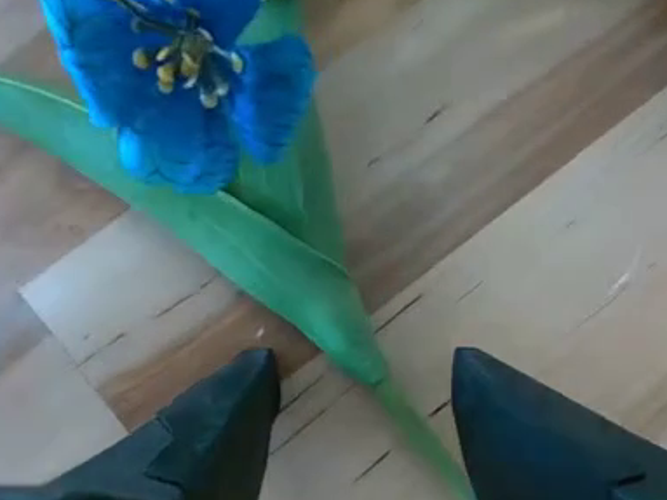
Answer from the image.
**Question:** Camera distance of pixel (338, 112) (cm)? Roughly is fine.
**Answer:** 10 centimeters

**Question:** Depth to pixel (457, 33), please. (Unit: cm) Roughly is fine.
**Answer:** 10 centimeters

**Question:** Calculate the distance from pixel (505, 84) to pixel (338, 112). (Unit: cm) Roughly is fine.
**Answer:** 3 centimeters

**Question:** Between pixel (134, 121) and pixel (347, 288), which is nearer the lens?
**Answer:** Pixel (134, 121)

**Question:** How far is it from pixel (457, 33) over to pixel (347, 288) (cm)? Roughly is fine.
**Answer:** 5 centimeters

